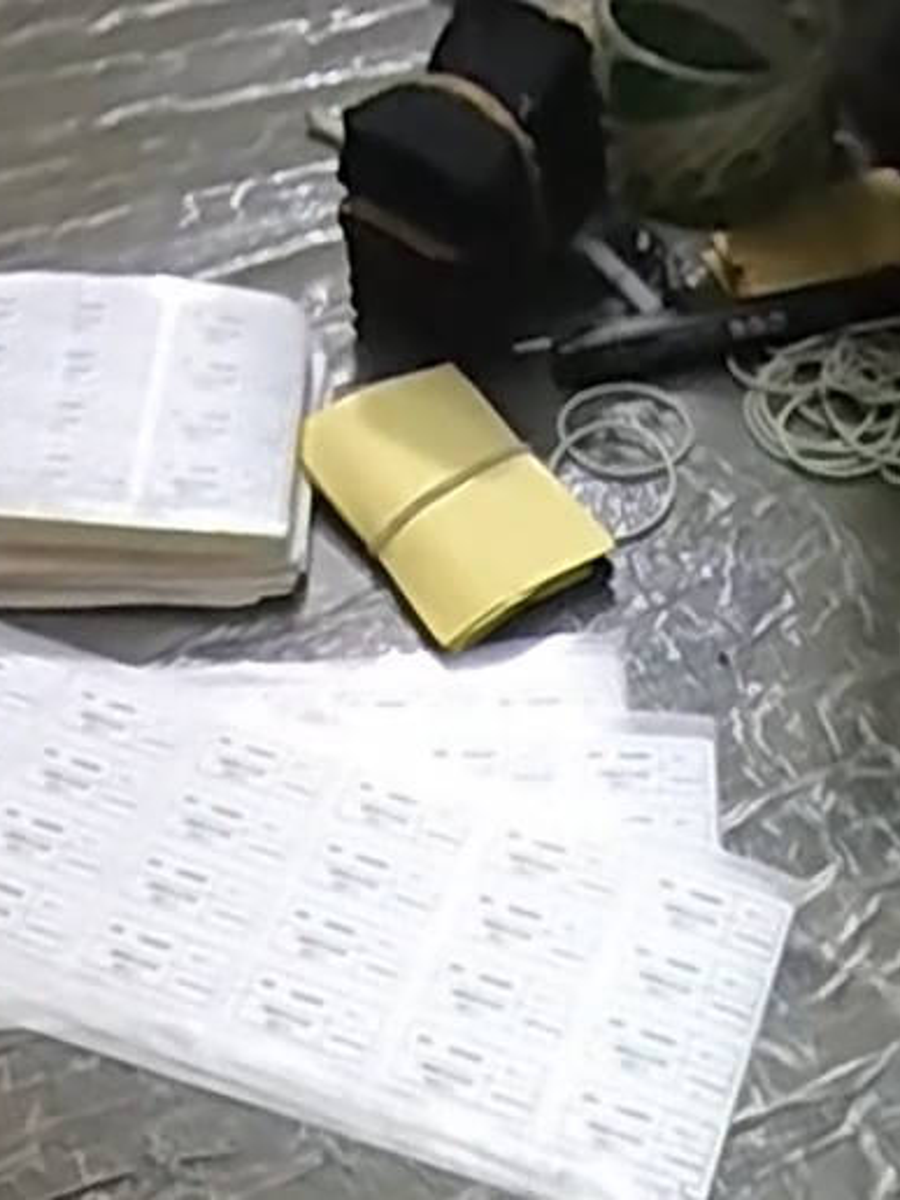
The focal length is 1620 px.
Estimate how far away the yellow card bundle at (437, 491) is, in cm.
49.5
